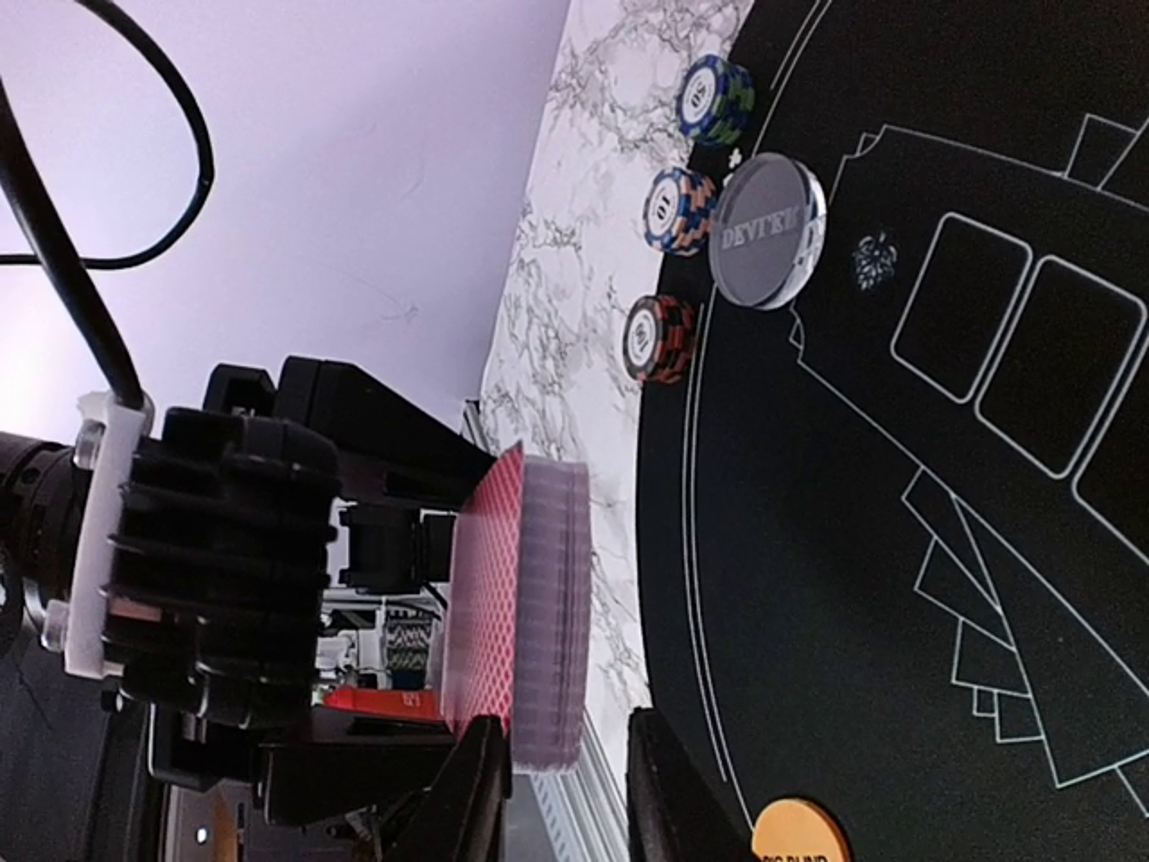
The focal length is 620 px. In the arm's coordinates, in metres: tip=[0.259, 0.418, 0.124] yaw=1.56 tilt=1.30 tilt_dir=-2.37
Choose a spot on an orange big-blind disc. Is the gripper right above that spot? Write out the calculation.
Orange big-blind disc: at (796, 830)
Going straight down, the gripper lands at: (953, 663)
Gap right in the image ≈ -0.062 m
Gap up in the image ≈ -0.061 m
Image right, in the arm's axes = (cos(yaw), sin(yaw)) = (cos(1.56), sin(1.56)) = (0.011, 1.000)
Image up, in the arm's axes = (-sin(yaw), cos(yaw)) = (-1.000, 0.011)
Move = gap right * image right + gap up * image up = -0.062 * (0.011, 1.000) + (-0.061) * (-1.000, 0.011) = (0.060, -0.063) m
New position = tip + move = (0.259, 0.418) + (0.060, -0.063) = (0.319, 0.355) m
Length of the move = sqrt(0.060^2 + (-0.063)^2) = 0.087 m
Lined up (within 0.02 m)? 0.087 >= 0.02, so no
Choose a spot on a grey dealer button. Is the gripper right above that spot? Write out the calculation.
Grey dealer button: at (767, 232)
Going straight down, the gripper lands at: (953, 663)
Gap right in the image ≈ -0.044 m
Gap up in the image ≈ 0.151 m
Image right, in the arm's axes = (cos(yaw), sin(yaw)) = (cos(1.56), sin(1.56)) = (0.011, 1.000)
Image up, in the arm's axes = (-sin(yaw), cos(yaw)) = (-1.000, 0.011)
Move = gap right * image right + gap up * image up = -0.044 * (0.011, 1.000) + 0.151 * (-1.000, 0.011) = (-0.151, -0.042) m
New position = tip + move = (0.259, 0.418) + (-0.151, -0.042) = (0.108, 0.376) m
Length of the move = sqrt((-0.151)^2 + (-0.042)^2) = 0.157 m
Lined up (within 0.02 m)? 0.157 >= 0.02, so no
